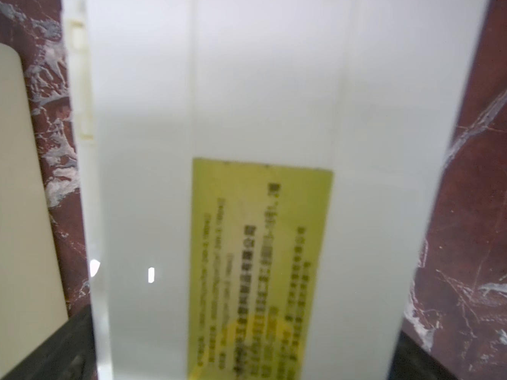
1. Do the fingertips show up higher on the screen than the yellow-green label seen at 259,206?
no
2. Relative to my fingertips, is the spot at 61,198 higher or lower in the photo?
higher
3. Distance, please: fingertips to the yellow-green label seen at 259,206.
0.057 meters
